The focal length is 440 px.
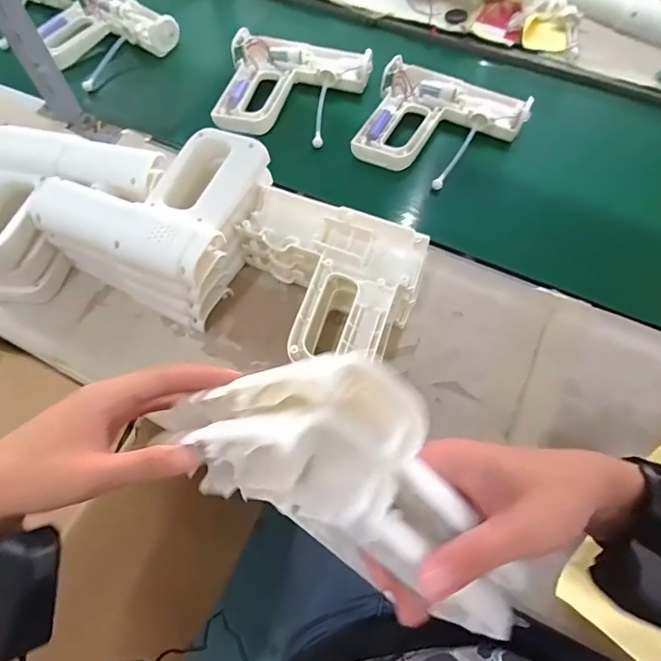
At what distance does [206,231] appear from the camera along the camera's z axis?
0.444m

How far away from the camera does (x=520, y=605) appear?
0.412 meters

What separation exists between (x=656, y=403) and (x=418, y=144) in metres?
0.437

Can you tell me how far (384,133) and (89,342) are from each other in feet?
1.582

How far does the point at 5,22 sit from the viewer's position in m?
0.536

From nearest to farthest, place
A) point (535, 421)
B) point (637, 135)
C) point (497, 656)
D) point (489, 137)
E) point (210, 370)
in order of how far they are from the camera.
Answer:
1. point (210, 370)
2. point (497, 656)
3. point (535, 421)
4. point (489, 137)
5. point (637, 135)

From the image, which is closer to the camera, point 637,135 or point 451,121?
point 451,121

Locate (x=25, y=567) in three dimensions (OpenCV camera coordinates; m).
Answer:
(-0.160, 0.124, 0.223)

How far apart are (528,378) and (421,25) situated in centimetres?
61.8

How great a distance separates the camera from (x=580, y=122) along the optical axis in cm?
78.6

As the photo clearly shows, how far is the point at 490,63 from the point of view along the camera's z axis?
0.733 meters

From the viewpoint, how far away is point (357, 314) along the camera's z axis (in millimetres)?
442

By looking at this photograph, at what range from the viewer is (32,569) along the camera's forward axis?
0.225 meters

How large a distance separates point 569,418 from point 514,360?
8.1 cm

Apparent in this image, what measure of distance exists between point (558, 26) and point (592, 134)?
0.607 ft

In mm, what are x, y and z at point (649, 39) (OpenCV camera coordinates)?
(507, -463, 722)

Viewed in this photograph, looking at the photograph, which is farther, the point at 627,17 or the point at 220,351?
the point at 627,17

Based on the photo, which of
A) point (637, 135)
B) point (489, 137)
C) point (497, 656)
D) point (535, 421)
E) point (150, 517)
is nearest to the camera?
point (497, 656)

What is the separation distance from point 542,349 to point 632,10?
0.617 meters

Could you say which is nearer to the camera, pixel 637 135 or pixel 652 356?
pixel 652 356

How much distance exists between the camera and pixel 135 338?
50.9cm

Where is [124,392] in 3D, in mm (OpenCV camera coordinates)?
(-132, 39, 276)

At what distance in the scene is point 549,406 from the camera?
47.1 centimetres
